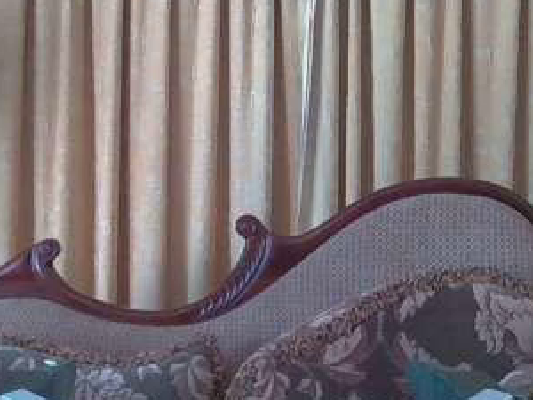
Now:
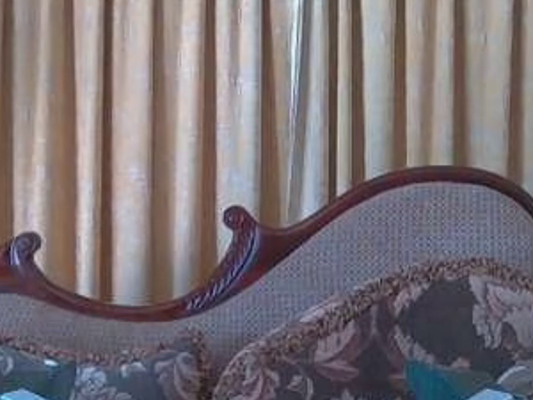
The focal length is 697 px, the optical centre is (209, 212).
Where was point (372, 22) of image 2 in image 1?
[381, 37]
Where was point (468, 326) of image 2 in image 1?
[470, 332]
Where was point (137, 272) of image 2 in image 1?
[153, 278]
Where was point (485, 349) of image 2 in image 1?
[488, 354]
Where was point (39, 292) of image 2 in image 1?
[59, 296]
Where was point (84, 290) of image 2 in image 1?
[102, 295]
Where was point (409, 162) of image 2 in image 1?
[416, 174]
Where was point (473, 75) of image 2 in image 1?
[480, 89]
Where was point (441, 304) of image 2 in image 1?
[445, 311]
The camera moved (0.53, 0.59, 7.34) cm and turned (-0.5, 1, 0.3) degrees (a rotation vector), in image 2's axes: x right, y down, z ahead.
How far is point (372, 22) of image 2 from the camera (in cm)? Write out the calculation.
In image 1: (381, 37)
Lens distortion: small
Corrected for the turn = (381, 37) rotated by (0.5, -1, -0.3) degrees = (368, 30)
Parallax in y = 30 - 22 = 8 px, too small to triangulate
Depth ≈ 225.3 cm
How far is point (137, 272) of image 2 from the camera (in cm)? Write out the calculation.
In image 1: (153, 278)
Lens distortion: small
Corrected for the turn = (153, 278) rotated by (0.5, -1, -0.3) degrees = (141, 272)
Parallax in x = 141 - 137 = 4 px, too small to triangulate
Depth ≈ 231.8 cm
